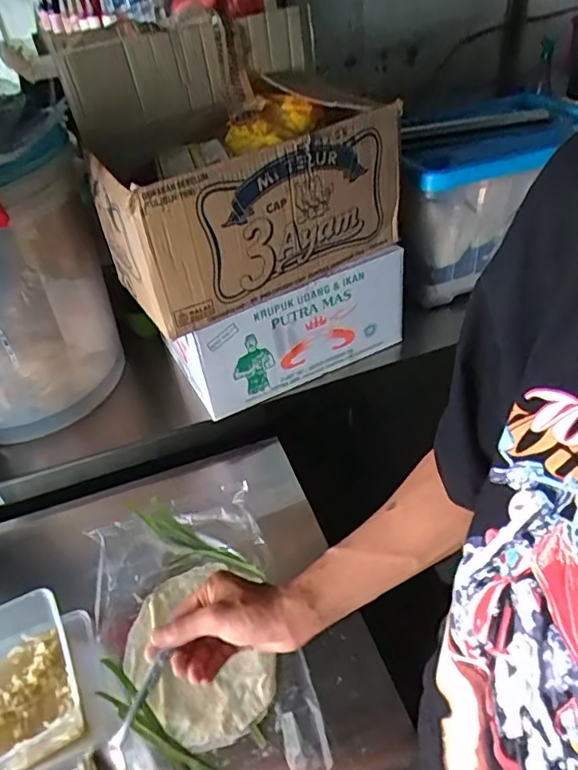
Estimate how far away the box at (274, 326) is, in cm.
96.1
